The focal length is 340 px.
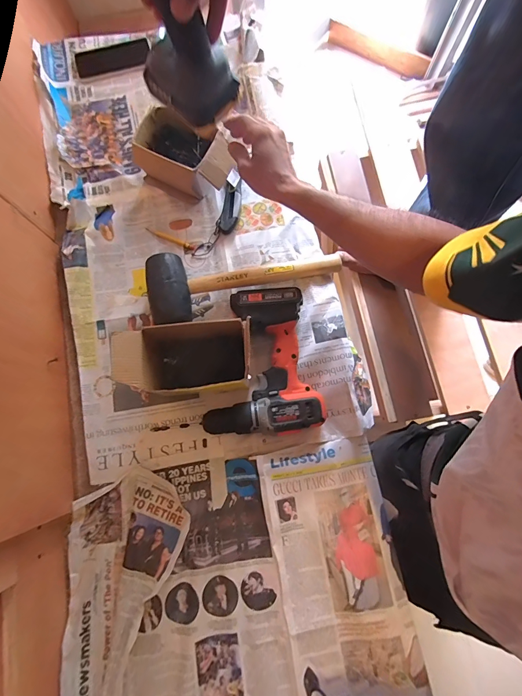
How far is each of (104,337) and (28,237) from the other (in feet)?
0.626

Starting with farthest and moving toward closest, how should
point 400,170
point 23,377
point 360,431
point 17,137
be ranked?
point 400,170 > point 17,137 > point 360,431 > point 23,377

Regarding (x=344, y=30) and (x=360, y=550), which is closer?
(x=360, y=550)

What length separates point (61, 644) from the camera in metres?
0.458

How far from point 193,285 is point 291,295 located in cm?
16.6

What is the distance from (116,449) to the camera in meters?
0.539

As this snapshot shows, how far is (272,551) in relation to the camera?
49.4cm

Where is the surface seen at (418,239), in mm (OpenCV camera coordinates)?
(182, -126, 390)

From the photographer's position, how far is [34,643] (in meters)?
0.424

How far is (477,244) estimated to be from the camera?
280mm

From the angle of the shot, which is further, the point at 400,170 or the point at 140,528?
the point at 400,170

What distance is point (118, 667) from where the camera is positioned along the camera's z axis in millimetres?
448

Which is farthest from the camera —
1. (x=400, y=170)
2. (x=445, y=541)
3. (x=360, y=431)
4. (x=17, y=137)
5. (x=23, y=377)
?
(x=400, y=170)

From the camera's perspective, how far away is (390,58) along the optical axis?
1621 mm

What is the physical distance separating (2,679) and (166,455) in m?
0.292

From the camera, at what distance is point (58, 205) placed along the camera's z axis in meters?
0.633

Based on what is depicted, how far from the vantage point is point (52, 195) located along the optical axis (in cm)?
63.2

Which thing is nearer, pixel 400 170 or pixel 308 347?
pixel 308 347

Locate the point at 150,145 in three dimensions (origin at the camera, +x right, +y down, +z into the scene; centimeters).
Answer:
(-20.0, -36.7, 61.0)

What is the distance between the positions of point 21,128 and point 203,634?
87.6 centimetres

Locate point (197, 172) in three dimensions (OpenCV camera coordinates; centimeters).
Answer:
(-10.8, -30.1, 57.5)

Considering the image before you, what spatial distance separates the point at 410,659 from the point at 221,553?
291mm

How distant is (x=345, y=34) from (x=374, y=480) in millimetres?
2077
